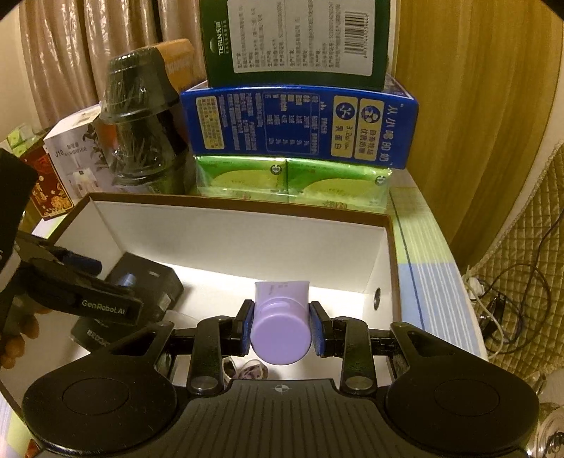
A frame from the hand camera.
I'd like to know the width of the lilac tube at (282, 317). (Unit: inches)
0.9 inches
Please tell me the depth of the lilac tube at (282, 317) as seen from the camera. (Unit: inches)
4.2 inches
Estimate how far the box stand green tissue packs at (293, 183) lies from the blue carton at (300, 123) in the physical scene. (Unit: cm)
8.2 centimetres
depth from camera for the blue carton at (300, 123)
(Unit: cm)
27.9 centimetres
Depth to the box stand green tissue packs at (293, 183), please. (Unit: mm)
334 millimetres
